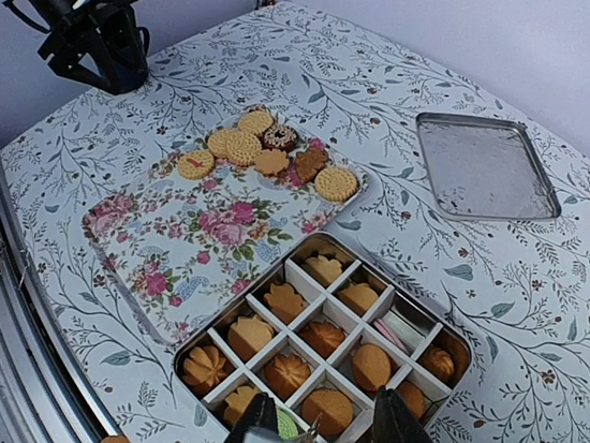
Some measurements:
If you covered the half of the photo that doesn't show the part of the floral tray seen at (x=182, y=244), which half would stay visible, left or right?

Left.

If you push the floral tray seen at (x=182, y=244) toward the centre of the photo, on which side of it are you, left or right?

Left.

